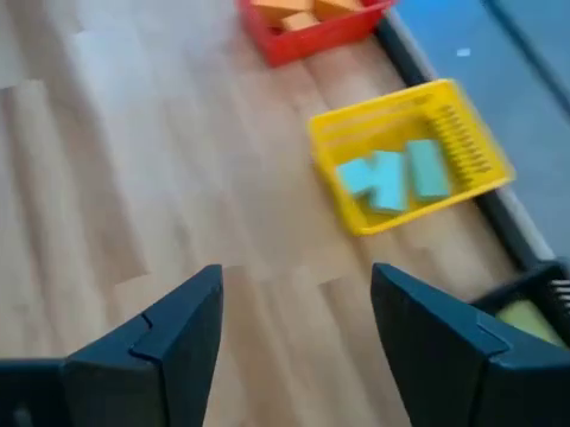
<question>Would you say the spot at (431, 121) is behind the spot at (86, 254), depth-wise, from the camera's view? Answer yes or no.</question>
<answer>yes</answer>
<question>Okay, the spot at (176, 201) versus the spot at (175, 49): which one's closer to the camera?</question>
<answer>the spot at (176, 201)</answer>
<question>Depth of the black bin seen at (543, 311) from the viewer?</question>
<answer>352 millimeters</answer>
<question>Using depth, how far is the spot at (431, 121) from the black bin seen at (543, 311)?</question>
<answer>204 millimeters</answer>
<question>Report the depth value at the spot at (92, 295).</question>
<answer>312 millimeters</answer>
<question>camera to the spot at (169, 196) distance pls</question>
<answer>353 millimeters</answer>
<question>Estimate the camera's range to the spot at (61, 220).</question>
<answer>330 millimeters</answer>
